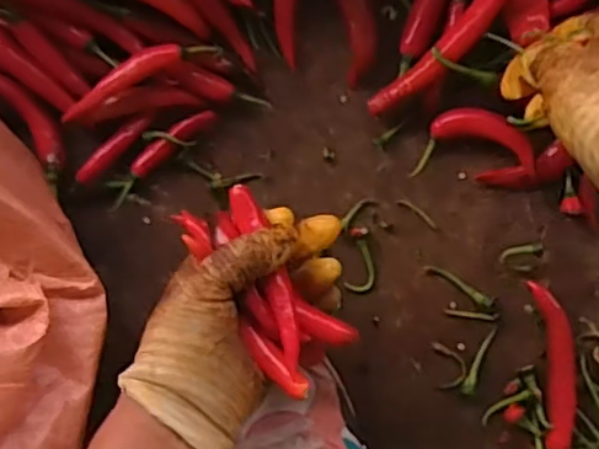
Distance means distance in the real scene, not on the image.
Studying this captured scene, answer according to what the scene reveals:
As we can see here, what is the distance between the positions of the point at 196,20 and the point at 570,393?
0.33 meters

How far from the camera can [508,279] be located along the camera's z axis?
49.3cm

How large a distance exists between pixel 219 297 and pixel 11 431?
127mm

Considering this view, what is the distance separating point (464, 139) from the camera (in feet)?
1.61

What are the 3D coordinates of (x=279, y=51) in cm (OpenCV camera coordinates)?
(-1.3, -11.5, 49.1)

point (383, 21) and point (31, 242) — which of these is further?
point (383, 21)

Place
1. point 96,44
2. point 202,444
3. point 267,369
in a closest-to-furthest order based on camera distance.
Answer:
point 202,444 → point 267,369 → point 96,44

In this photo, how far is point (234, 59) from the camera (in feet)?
1.60

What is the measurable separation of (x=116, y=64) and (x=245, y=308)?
0.654ft

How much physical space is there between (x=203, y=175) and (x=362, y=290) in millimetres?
131

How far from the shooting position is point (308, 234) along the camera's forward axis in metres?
0.41

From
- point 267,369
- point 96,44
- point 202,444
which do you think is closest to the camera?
point 202,444

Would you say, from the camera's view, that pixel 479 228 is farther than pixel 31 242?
Yes

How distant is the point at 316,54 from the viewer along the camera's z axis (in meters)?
0.49

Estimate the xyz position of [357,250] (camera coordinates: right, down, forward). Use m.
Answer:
(0.037, 0.017, 0.493)

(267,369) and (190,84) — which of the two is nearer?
(267,369)

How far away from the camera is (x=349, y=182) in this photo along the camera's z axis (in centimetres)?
49.9

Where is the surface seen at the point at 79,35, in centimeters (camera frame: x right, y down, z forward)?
(-14.5, -12.4, 47.9)

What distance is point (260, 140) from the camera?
0.50 metres

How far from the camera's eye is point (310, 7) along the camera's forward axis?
1.589ft

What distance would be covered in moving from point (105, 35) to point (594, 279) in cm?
35.4

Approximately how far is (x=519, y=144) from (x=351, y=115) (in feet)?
0.35

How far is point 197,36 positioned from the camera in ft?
1.58
